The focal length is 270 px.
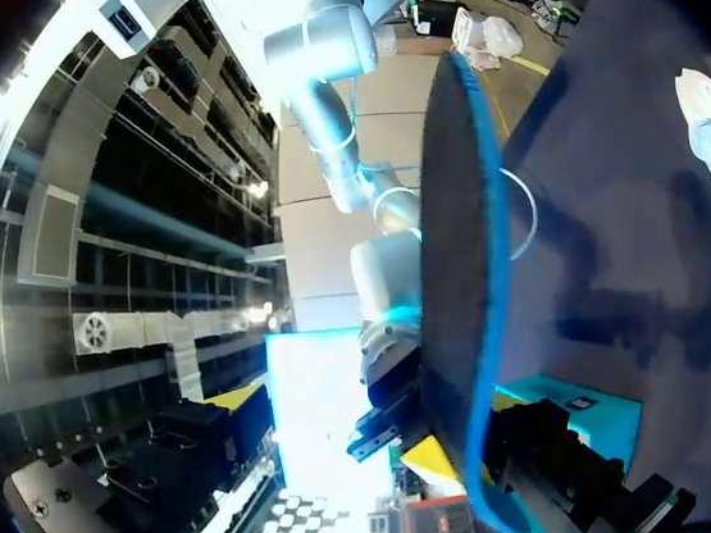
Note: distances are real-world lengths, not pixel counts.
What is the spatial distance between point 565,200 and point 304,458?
64.23 inches

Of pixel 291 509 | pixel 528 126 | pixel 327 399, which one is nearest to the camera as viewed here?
pixel 528 126

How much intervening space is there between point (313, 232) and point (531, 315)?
1810mm

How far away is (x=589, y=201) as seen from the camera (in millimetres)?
351

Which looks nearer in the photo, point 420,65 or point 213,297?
point 420,65

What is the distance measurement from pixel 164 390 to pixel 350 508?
5002 millimetres

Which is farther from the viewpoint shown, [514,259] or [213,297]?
[213,297]

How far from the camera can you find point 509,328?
2.468 ft

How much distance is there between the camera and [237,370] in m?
6.155

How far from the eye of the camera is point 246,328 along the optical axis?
663.7cm

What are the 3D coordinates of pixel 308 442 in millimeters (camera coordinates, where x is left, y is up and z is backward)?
(274, -969, -1259)

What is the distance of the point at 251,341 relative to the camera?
267.88 inches

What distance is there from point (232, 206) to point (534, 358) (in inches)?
281.10

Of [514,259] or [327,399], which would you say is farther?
[327,399]

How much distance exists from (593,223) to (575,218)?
0.181ft

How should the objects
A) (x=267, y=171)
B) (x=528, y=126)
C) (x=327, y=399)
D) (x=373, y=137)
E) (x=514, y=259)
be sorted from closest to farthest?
(x=528, y=126) < (x=514, y=259) < (x=327, y=399) < (x=373, y=137) < (x=267, y=171)

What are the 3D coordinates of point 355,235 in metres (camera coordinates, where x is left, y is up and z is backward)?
(0.001, 0.250, -2.154)

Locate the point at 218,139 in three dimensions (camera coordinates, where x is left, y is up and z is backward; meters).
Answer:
(3.364, 3.184, -5.532)

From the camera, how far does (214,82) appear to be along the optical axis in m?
4.800

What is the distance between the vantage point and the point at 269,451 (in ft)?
19.821

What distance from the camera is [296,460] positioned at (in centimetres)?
122.7

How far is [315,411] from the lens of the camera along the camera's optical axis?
1315 millimetres

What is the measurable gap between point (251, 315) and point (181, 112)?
17.715 ft
